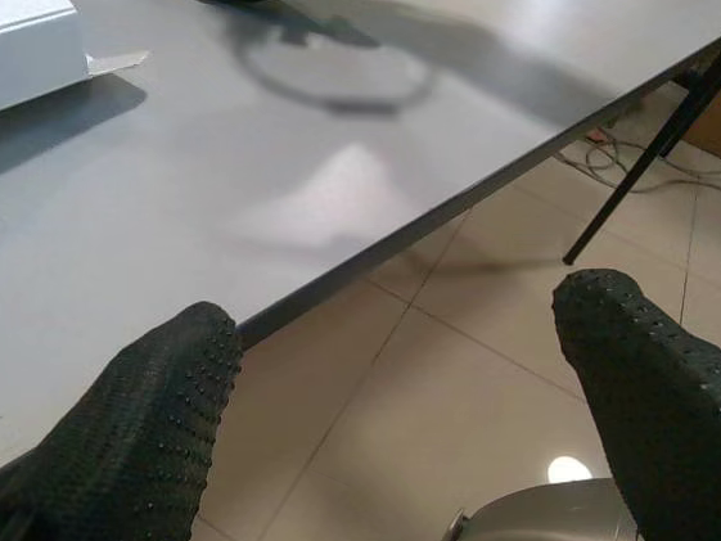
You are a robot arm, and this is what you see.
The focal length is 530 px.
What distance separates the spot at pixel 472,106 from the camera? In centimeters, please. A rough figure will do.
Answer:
26 centimeters.
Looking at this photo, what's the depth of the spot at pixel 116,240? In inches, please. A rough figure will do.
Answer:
7 inches.
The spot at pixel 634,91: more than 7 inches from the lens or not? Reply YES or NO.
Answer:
YES.
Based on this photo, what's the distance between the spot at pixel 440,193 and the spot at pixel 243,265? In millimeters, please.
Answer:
89 millimeters.
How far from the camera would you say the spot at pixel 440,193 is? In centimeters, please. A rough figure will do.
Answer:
22 centimeters.
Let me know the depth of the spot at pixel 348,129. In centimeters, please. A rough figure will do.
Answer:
23 centimeters.
